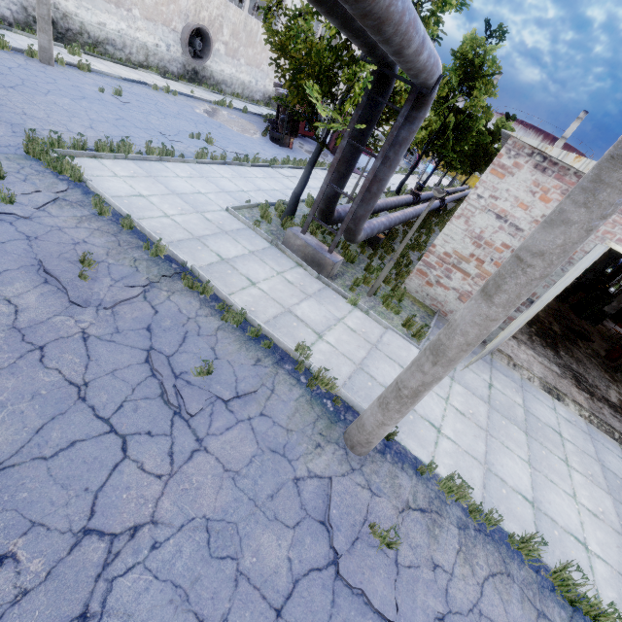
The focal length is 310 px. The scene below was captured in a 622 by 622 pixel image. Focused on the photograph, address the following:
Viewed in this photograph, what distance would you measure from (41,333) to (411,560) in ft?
19.1

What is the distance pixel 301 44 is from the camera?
8086 mm

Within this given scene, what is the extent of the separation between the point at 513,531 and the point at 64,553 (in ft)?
20.2

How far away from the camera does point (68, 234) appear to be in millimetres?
5926

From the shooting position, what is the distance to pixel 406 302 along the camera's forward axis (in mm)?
9961

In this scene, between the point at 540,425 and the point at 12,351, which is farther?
the point at 540,425

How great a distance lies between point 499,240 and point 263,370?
7660mm

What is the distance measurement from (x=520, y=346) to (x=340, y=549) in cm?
1014

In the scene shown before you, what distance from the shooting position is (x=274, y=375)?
544 centimetres

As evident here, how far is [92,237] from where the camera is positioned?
242 inches

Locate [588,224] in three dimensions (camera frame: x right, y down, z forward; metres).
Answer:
(2.39, -0.74, 2.68)

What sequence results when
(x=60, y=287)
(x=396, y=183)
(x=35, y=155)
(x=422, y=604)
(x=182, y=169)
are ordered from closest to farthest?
(x=422, y=604)
(x=60, y=287)
(x=35, y=155)
(x=182, y=169)
(x=396, y=183)

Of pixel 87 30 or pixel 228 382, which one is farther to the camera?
pixel 87 30

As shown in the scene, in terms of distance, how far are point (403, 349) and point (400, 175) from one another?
3134cm

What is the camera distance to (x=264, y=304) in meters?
6.83

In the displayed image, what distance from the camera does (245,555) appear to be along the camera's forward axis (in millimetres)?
3383

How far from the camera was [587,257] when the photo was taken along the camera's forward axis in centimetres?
628

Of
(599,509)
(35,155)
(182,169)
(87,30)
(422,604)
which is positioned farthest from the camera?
(87,30)

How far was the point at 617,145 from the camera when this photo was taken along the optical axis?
8.24 feet

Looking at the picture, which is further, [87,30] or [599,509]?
[87,30]

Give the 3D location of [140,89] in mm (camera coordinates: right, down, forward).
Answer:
(-8655, -11219, 15781)

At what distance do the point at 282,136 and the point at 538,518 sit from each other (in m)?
20.3

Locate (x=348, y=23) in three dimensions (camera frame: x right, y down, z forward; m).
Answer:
(0.59, -4.55, 4.93)
